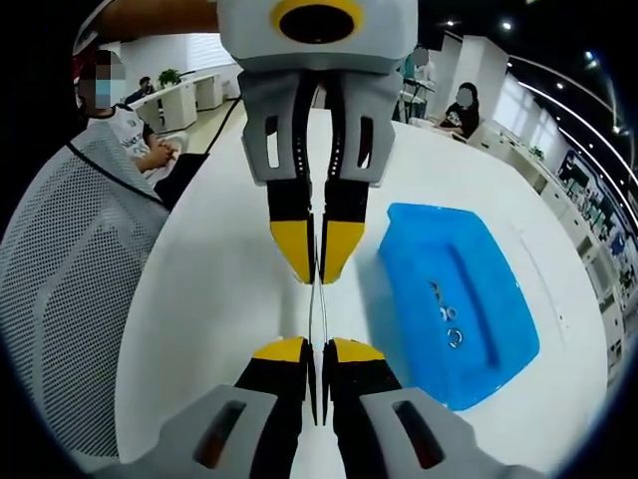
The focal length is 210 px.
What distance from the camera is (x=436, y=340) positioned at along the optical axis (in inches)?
4.25

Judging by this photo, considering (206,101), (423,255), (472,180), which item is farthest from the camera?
(206,101)

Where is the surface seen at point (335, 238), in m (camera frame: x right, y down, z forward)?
(0.008, -0.003, 0.115)

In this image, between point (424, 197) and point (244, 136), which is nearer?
point (244, 136)

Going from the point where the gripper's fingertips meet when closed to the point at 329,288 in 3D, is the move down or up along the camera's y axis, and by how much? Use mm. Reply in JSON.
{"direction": "up", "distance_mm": 24}

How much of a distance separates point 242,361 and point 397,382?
0.110m

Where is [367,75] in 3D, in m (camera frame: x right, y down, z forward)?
(0.023, -0.082, 0.077)

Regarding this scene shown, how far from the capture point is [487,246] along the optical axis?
0.564ft

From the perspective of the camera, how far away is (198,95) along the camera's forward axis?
8.771ft

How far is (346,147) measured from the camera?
9.5 cm

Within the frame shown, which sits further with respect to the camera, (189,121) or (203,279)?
(189,121)

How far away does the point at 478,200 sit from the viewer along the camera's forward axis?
0.322 meters

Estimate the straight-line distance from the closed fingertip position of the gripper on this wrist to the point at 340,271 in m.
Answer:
0.045

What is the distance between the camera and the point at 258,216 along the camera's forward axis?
0.720 feet

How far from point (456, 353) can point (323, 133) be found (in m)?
0.436

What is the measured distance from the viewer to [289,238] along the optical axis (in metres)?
0.114

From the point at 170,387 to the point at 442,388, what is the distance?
185mm

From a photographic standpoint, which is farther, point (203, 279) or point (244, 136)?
point (203, 279)

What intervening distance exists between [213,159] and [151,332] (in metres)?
0.279

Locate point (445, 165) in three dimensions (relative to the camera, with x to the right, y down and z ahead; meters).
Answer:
(0.282, -0.178, 0.396)

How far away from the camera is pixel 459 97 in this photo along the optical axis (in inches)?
55.16

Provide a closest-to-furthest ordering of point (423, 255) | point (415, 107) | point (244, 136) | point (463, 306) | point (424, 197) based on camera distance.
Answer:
point (244, 136) → point (463, 306) → point (423, 255) → point (424, 197) → point (415, 107)

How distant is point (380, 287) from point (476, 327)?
0.111 meters

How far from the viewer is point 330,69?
0.249ft

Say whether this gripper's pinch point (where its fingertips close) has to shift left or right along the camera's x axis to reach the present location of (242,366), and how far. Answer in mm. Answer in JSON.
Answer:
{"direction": "left", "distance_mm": 59}

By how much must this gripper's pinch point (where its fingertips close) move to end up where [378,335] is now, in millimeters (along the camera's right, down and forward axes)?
(41, 10, 24)

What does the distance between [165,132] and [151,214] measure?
11.935 ft
